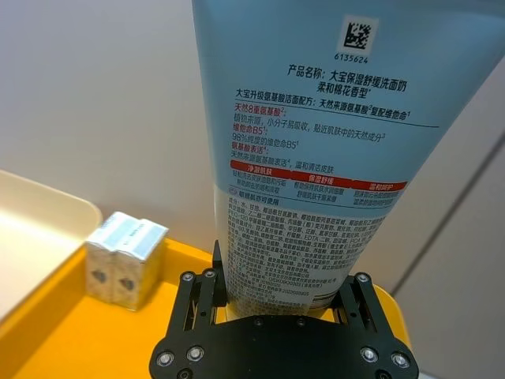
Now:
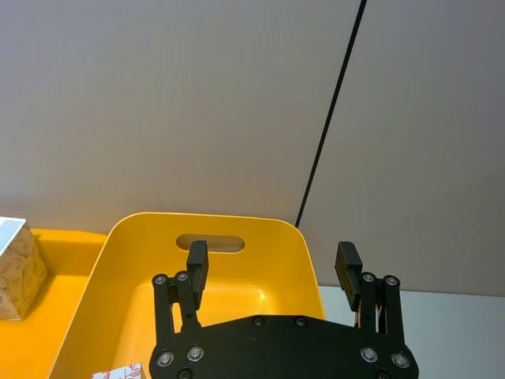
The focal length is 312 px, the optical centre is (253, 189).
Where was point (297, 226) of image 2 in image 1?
[392, 295]
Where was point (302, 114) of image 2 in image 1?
[429, 198]
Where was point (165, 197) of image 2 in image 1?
hidden
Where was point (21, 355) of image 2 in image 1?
[132, 342]
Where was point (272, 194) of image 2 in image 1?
[377, 259]
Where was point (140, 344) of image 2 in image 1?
hidden
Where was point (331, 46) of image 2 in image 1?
[472, 150]
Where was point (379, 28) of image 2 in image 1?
out of view
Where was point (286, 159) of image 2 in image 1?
[401, 232]
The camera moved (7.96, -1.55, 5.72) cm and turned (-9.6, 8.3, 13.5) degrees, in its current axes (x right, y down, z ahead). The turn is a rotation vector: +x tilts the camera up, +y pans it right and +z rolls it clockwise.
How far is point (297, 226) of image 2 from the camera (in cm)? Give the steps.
Same point in image 1: (392, 295)
Lens distortion: small
Without the rotation = (392, 295) rotated by (9.6, -8.3, -13.5) degrees = (351, 209)
Parallax in x = 351 − 297 = 54 px
Pixels from centre = 351 − 253 = 98 px
Depth = (focal length × move right − pixels from centre × move ahead) / parallax = (312 × 7.96 − 98 × 5.72) / 54 = (2483.52 − 560.56) / 54 = 1922.96 / 54 = 35.6 cm
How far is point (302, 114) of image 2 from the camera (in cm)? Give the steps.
Same point in image 1: (429, 198)
Lens distortion: small
Without the rotation = (429, 198) rotated by (9.6, -8.3, -13.5) degrees = (368, 113)
Parallax in x = 368 − 302 = 66 px
Pixels from centre = 368 − 253 = 115 px
Depth = (focal length × move right − pixels from centre × move ahead) / parallax = (312 × 7.96 − 115 × 5.72) / 66 = (2483.52 − 657.8) / 66 = 1825.72 / 66 = 27.7 cm
